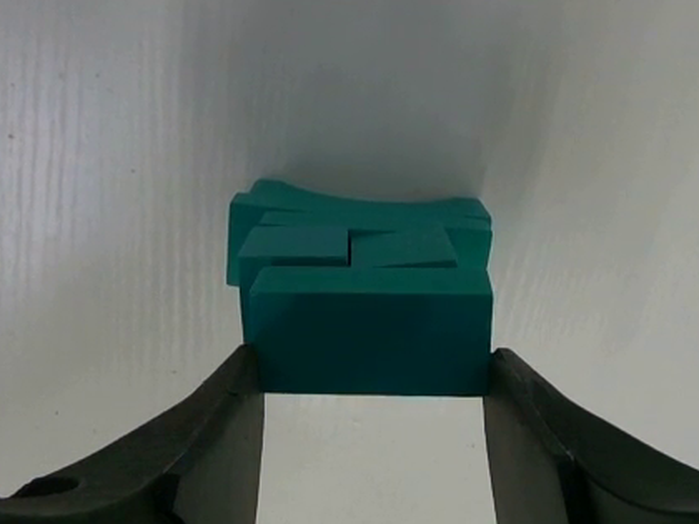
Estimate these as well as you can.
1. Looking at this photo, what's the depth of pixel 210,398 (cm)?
11.2 cm
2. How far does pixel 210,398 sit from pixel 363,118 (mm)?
125 mm
